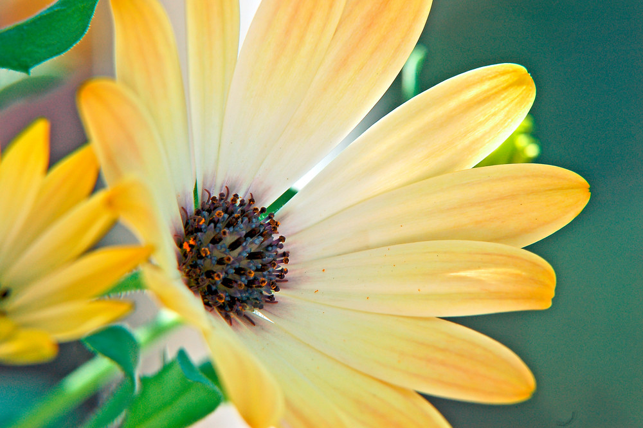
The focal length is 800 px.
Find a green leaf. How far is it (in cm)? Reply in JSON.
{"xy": [413, 72], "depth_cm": 9.0}
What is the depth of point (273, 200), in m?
0.088
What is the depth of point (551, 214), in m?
0.075
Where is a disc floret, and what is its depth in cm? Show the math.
Location: (232, 255)
Opposite edges: (219, 194), (251, 322)
Size in pixels = √((251 − 219)² + (322 − 194)²) = 132 px
Physical size ≈ 1.4 cm
Distance from the camera = focal length × physical size / size in pixels = 800 × 1.4 / 132 = 8.5 cm
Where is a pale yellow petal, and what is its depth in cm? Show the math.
Location: (451, 212)
Opposite edges: (286, 241), (587, 189)
Size in pixels = √((587 − 286)² + (241 − 189)²) = 305 px
Physical size ≈ 2.9 cm
Distance from the camera = focal length × physical size / size in pixels = 800 × 2.9 / 305 = 7.6 cm
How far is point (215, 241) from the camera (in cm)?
8.3
